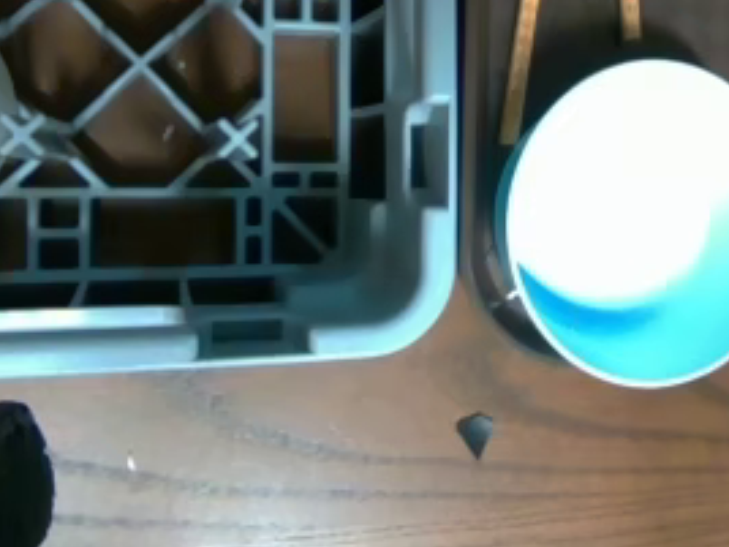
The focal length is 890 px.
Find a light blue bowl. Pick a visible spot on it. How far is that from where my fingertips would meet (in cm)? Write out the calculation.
Where the fingertips would meet: pixel (446, 457), depth ~ 9.5 cm
Light blue bowl: pixel (646, 194), depth ~ 36.4 cm
Ahead = object depth - fingertip depth = 36.4 - 9.5 = 26.9 cm
Right of the fingertips ~ 7.9 cm
Down from the fingertips ~ -1.3 cm
Distance = sqrt(ahead**2 + right**2 + down**2) = sqrt(26.9**2 + 7.9**2 + (-1.3)**2) = 28.1 cm
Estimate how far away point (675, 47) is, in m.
0.380
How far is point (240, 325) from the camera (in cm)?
23.7
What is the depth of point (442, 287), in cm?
24.3
